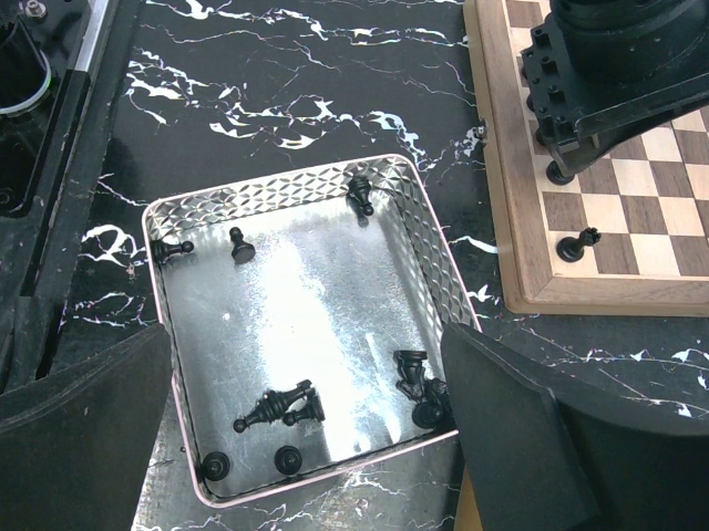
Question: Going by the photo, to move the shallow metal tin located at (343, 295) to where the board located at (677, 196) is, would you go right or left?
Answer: right

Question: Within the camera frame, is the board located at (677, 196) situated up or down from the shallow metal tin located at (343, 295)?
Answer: up

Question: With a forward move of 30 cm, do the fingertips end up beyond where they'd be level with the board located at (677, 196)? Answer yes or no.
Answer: yes

